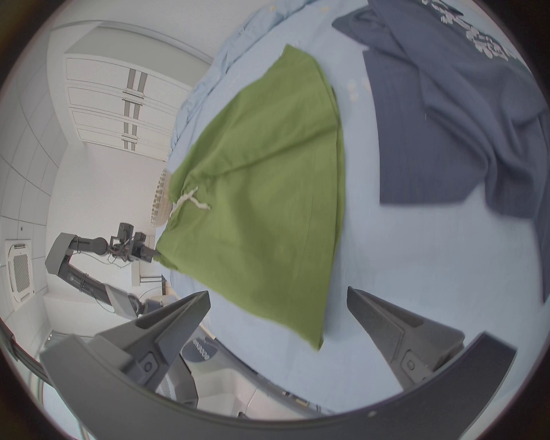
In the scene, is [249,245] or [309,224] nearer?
[309,224]

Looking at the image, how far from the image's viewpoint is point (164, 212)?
50.8 centimetres

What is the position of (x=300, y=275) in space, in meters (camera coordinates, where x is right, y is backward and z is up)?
(0.023, -0.121, -0.047)

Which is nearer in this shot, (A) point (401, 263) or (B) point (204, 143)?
(A) point (401, 263)

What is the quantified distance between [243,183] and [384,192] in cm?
15.7

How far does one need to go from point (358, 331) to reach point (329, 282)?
4.8 centimetres

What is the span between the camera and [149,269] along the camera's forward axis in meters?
2.474

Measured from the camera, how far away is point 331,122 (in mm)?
116

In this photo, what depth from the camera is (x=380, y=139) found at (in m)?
0.095

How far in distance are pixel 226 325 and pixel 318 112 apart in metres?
0.313

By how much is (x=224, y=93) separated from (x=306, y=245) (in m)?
0.540

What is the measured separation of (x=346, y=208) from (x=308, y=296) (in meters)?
0.078

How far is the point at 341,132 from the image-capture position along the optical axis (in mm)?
119

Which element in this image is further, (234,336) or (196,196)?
(196,196)

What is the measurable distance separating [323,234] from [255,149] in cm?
12.6

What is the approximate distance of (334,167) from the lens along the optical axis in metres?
0.118

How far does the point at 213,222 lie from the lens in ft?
0.723

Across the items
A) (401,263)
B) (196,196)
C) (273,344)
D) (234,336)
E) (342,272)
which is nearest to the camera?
(401,263)

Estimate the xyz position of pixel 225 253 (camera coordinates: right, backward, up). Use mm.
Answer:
(-61, -179, -41)

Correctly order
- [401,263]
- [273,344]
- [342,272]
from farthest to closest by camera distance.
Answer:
[273,344] → [342,272] → [401,263]

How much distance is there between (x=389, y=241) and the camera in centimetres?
8.8

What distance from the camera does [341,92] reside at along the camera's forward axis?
0.120 meters

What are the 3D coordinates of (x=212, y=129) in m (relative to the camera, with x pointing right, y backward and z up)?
(-0.112, -0.232, 0.164)
